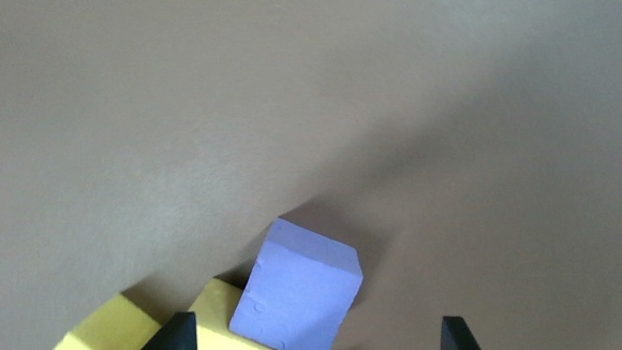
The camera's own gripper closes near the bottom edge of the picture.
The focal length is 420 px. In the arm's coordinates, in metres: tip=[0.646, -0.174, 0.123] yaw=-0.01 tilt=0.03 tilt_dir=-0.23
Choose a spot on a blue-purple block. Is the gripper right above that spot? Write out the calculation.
Blue-purple block: at (305, 280)
Where the gripper would land: (323, 279)
Offset right in the picture ≈ -0.011 m
Offset up in the picture ≈ 0.000 m
Picture right, in the arm's axes = (cos(yaw), sin(yaw)) = (cos(-0.01), sin(-0.01)) = (1.000, -0.010)
Picture up, in the arm's axes = (-sin(yaw), cos(yaw)) = (0.010, 1.000)
Move = offset right · picture right + offset up · picture up = -0.011 · (1.000, -0.010) + 0.000 · (0.010, 1.000) = (-0.011, 0.000) m
Target = tip + move = (0.646, -0.174) + (-0.011, 0.000) = (0.635, -0.174) m
Distance to move = √((-0.011)² + 0.000²) = 0.011 m
Lined up (within 0.02 m)? 0.011 < 0.02, so yes
